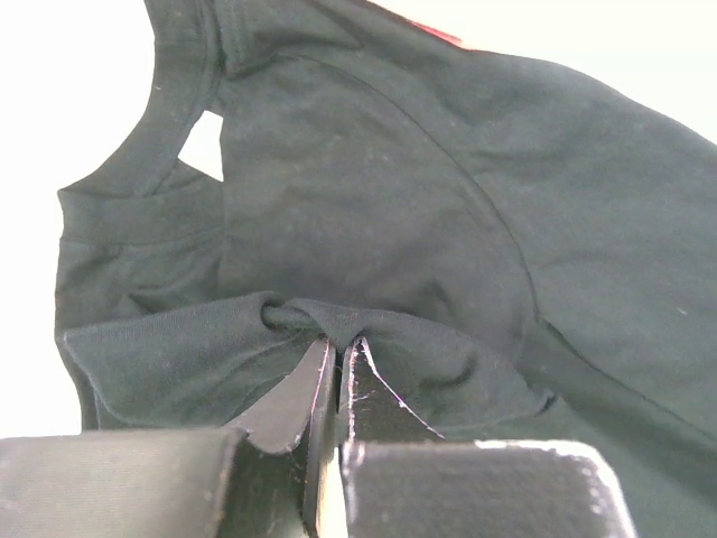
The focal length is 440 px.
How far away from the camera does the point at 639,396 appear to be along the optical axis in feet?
0.796

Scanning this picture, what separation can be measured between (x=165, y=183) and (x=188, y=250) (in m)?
0.039

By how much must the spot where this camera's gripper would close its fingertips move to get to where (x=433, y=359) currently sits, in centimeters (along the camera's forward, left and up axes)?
(3.3, -3.6, -1.1)

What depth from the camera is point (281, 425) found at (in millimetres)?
76

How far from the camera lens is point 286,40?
0.749 feet

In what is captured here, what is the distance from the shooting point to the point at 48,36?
23.6cm

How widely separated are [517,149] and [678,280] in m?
0.115

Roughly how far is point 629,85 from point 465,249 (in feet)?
0.404

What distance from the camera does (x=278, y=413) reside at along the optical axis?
0.271 feet

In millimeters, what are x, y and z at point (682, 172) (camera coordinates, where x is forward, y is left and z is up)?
(233, -172, 54)

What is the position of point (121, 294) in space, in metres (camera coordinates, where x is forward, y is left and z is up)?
(0.245, 0.138, -0.012)

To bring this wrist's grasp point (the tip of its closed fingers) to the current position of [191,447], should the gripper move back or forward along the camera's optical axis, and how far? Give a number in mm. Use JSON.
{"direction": "back", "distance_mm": 115}

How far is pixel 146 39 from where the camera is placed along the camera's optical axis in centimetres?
23.5

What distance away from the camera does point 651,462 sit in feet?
0.798

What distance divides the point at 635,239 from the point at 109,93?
0.299 m

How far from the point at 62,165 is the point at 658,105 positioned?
0.328 m

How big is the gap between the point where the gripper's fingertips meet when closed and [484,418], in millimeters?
106

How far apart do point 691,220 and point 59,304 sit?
0.352m

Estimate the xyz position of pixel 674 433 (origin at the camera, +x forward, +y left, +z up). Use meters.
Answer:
(0.242, -0.174, -0.090)

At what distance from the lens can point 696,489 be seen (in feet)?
0.797

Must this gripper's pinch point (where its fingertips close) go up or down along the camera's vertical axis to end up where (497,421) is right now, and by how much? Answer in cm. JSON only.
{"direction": "down", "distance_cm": 5.1}

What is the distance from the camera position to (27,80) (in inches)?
9.36
